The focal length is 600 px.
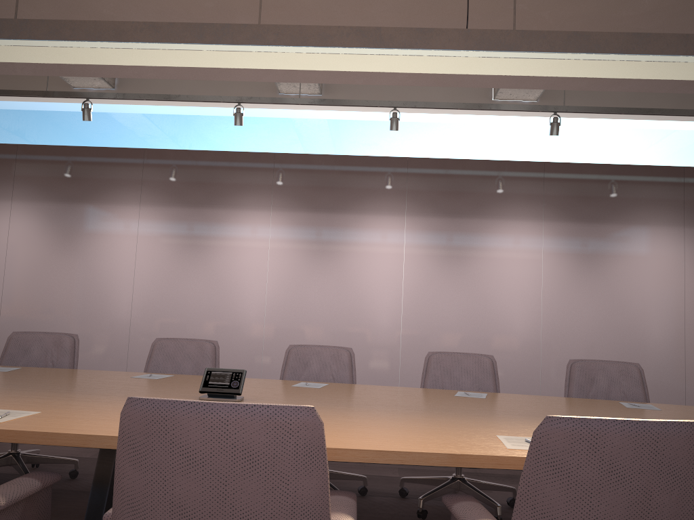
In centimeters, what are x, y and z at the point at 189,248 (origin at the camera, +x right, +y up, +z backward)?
(-183, 13, -698)

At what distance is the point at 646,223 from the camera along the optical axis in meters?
6.75

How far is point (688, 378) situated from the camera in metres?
6.57

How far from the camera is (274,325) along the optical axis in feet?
22.5

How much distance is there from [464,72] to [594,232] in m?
4.43

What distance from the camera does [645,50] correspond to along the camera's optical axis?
2.77 meters

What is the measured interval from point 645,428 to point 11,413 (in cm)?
208

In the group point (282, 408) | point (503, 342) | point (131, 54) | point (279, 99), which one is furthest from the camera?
point (503, 342)

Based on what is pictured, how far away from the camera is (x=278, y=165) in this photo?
7025 millimetres

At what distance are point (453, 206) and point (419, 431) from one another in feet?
16.1

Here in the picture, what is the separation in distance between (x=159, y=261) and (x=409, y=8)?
174 inches

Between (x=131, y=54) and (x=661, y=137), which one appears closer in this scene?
(x=131, y=54)

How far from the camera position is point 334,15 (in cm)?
389

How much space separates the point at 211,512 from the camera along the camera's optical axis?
1379 millimetres

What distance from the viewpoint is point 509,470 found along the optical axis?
4.80 metres

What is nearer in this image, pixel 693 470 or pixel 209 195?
pixel 693 470

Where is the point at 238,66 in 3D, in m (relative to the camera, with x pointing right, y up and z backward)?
(-0.55, 0.98, -3.05)

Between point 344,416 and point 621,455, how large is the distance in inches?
50.0

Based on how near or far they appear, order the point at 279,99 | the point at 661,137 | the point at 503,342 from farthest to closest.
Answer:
the point at 661,137
the point at 503,342
the point at 279,99

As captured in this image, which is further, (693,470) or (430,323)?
(430,323)

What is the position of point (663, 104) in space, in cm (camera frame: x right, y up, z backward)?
(362, 178, -688)

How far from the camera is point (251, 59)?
9.71ft

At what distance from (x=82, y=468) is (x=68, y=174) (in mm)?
4060
